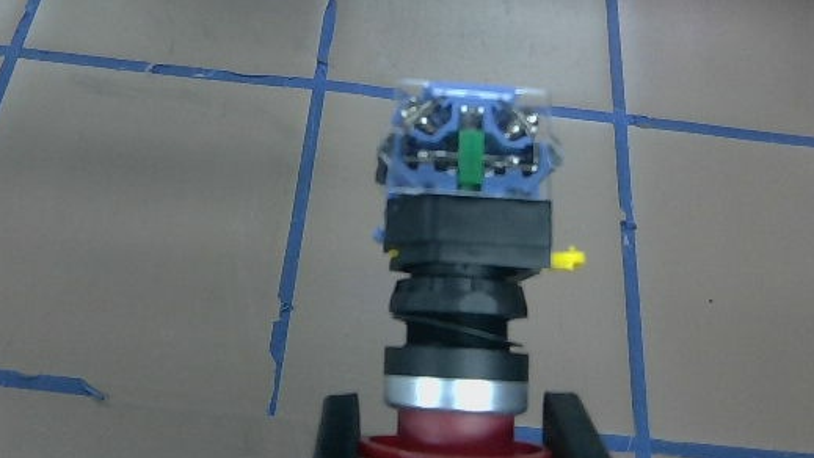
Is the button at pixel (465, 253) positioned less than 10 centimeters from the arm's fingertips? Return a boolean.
True
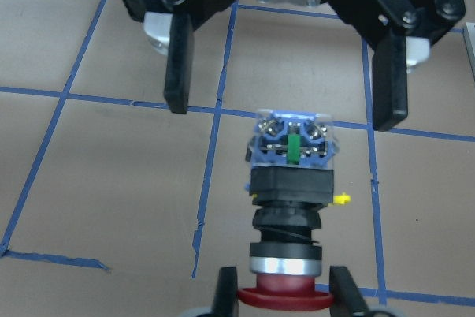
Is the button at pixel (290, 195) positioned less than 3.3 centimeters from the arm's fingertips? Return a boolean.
False
